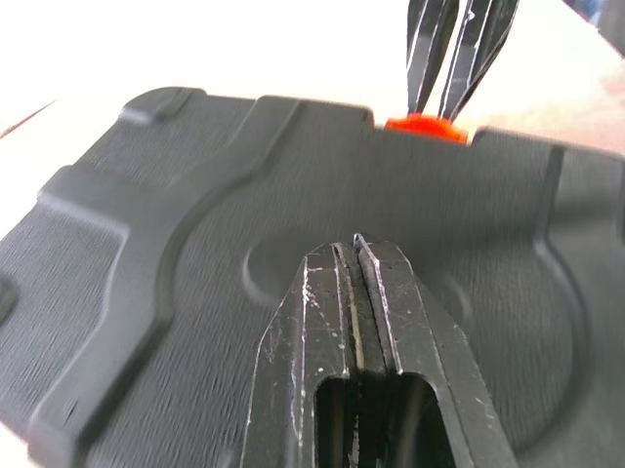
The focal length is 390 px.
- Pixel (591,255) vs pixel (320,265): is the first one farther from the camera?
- Yes
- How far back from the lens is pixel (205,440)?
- 84 millimetres
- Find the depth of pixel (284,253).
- 108 millimetres
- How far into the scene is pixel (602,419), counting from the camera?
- 84 millimetres
